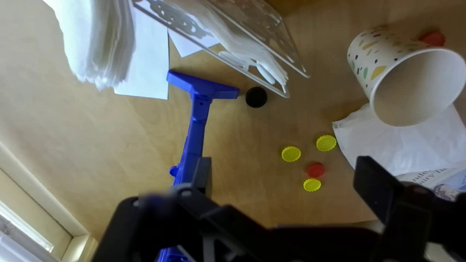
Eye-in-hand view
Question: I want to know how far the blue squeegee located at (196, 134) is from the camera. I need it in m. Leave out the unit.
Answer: 0.296

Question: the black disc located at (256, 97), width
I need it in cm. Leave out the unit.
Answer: 3.2

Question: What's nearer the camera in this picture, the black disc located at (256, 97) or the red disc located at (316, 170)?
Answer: black disc

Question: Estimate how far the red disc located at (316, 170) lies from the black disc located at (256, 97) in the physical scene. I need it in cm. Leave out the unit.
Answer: 19.4

